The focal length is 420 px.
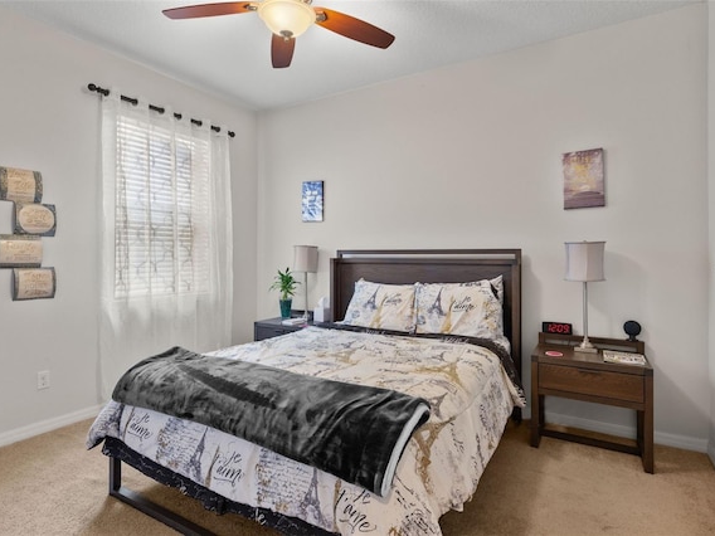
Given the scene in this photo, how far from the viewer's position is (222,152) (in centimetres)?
400

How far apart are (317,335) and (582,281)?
1741mm

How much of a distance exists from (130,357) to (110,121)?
1831mm

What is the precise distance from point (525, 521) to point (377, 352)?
3.49ft

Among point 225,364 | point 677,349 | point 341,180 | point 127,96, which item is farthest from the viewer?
point 341,180

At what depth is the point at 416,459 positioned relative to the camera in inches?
54.7

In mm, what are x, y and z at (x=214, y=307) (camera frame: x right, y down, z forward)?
(-1345, 373, 3939)

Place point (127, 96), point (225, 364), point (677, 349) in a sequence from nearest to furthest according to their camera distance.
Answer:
point (225, 364)
point (677, 349)
point (127, 96)

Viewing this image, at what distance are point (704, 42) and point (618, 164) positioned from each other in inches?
32.0

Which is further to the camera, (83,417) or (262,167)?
(262,167)

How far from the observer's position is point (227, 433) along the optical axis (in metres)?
1.60

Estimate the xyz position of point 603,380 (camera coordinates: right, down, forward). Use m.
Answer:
(1.40, 0.64, 2.39)

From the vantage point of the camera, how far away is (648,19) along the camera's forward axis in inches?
106

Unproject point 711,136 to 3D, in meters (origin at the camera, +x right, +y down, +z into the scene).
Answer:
(2.06, -0.76, 2.44)

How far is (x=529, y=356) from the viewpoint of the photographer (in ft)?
10.0

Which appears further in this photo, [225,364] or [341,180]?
[341,180]

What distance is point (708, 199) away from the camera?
2.52 meters

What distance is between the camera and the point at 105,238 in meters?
3.11

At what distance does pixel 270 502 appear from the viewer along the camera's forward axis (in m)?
1.46

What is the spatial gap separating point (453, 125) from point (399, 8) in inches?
41.5

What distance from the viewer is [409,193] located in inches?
141

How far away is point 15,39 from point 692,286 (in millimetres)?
4537
